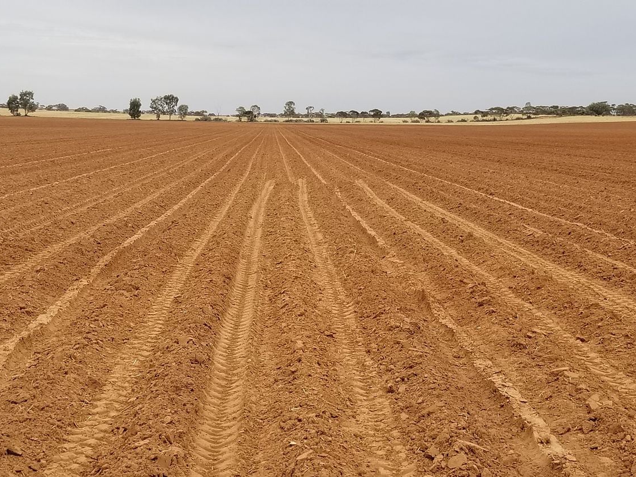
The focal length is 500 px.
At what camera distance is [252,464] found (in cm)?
371

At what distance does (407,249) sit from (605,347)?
4.59 meters

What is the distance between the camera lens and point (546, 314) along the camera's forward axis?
6431 mm

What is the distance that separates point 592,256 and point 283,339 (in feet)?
19.8

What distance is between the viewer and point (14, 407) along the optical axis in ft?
14.5

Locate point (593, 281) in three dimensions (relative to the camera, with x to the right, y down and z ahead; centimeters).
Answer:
(432, 68, 748)

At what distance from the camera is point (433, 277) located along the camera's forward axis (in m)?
8.01

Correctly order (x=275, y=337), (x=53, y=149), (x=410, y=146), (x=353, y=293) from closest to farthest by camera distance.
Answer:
(x=275, y=337) < (x=353, y=293) < (x=53, y=149) < (x=410, y=146)

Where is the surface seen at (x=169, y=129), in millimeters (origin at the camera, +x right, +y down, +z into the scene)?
(-20800, -15339, 71838)

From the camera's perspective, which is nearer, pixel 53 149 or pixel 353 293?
pixel 353 293

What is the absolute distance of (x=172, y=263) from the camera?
28.9 ft

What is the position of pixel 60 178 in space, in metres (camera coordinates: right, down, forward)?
(-8.73, -2.03, 17.66)

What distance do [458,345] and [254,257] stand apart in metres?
4.67

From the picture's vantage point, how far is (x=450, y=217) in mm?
12279

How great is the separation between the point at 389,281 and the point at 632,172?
16.2 metres

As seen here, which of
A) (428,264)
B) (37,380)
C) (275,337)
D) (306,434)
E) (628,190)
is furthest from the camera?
(628,190)

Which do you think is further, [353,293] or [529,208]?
[529,208]

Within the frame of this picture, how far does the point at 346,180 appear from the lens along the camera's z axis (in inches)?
750

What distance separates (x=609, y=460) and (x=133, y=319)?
5.39 metres

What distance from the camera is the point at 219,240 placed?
1022 cm

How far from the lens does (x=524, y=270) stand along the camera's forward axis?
318 inches

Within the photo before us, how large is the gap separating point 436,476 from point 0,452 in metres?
3.17

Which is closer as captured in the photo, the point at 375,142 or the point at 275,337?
the point at 275,337
